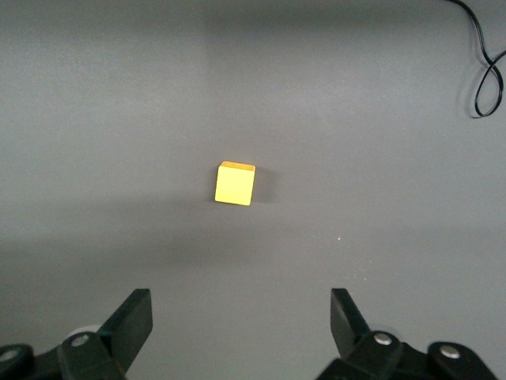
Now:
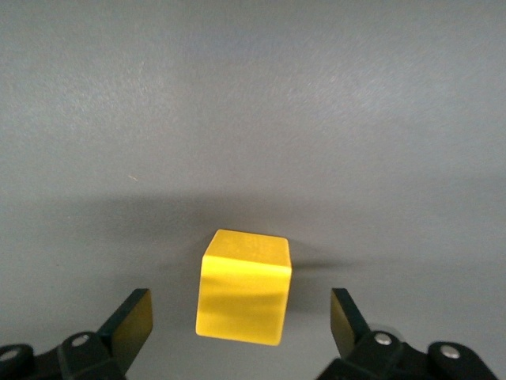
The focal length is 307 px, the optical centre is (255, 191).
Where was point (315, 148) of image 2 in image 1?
[268, 124]
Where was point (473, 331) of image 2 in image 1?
[341, 211]
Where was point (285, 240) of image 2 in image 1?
[254, 166]
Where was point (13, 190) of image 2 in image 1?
[128, 142]
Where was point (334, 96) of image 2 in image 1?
[276, 101]
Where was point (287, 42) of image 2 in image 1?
[255, 77]
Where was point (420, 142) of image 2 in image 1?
[314, 122]
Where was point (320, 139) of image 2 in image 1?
[270, 120]
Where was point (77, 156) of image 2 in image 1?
[159, 126]
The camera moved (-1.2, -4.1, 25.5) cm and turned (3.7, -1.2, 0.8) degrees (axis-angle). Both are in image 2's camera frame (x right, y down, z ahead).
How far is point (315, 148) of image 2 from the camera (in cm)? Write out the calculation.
Match in image 1: (268, 124)
Lens distortion: small
Corrected for the turn = (268, 124) rotated by (-3.7, 1.2, -0.8) degrees = (273, 144)
Parallax in x = 273 - 315 = -42 px
Pixels from centre = 273 - 255 = 18 px
Depth = (focal length * move right - pixels from centre * move ahead) / parallax = (307 * (-1.2) - 18 * 25.5) / (-42) = (-368.4 - 459) / (-42) = -827.4 / (-42) = 19.7 cm
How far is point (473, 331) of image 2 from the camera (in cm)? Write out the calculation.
Match in image 1: (341, 211)
Lens distortion: small
Corrected for the turn = (341, 211) rotated by (-3.7, 1.2, -0.8) degrees = (349, 230)
Parallax in x = 349 - 473 = -124 px
Pixels from centre = 349 - 255 = 94 px
Depth = (focal length * move right - pixels from centre * move ahead) / parallax = (307 * (-1.2) - 94 * 25.5) / (-124) = (-368.4 - 2397) / (-124) = -2765.4 / (-124) = 22.3 cm
